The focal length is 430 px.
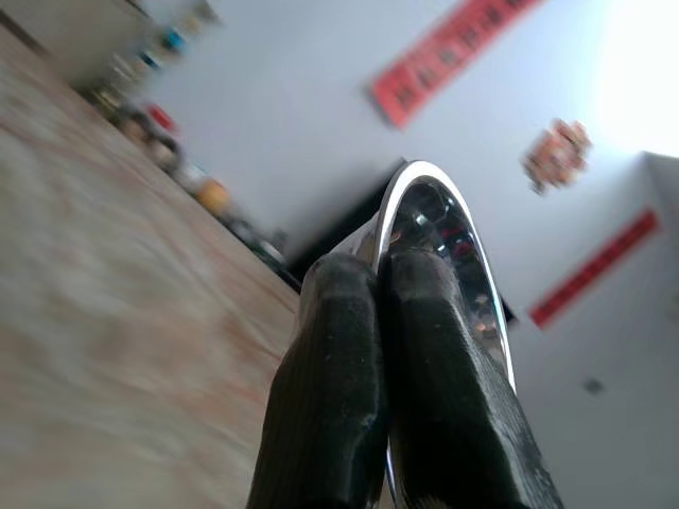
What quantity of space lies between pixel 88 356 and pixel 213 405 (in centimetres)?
13.3

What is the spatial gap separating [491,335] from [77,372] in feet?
0.894

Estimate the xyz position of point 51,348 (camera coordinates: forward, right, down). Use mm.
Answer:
(288, -200, 64)

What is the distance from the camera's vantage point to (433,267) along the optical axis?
0.288 feet

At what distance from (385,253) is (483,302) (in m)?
0.119

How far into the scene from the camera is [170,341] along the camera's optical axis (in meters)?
0.424

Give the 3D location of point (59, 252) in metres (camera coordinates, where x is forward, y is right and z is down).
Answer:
(0.378, -0.255, -0.002)

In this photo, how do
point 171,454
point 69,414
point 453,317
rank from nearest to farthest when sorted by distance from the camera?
point 453,317, point 69,414, point 171,454

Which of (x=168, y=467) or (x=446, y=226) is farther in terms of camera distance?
(x=168, y=467)

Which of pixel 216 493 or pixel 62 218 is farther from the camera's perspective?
pixel 62 218

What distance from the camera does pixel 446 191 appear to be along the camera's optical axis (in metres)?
0.179

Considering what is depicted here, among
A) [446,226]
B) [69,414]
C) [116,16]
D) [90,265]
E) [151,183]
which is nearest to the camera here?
[446,226]

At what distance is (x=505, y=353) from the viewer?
0.203 meters

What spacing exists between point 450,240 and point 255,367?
1.376 feet

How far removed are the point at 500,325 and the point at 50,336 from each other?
0.971 feet

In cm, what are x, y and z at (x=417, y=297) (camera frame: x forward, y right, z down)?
(7.4, 1.3, 0.7)

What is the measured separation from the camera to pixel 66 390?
0.890 feet

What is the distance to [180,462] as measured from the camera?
31.0 cm

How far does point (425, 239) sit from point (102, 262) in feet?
1.205

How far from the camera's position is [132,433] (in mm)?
291

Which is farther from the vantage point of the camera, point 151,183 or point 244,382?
point 151,183

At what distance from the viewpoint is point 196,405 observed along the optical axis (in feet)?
1.254

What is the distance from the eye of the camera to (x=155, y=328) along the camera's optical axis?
1.376 ft
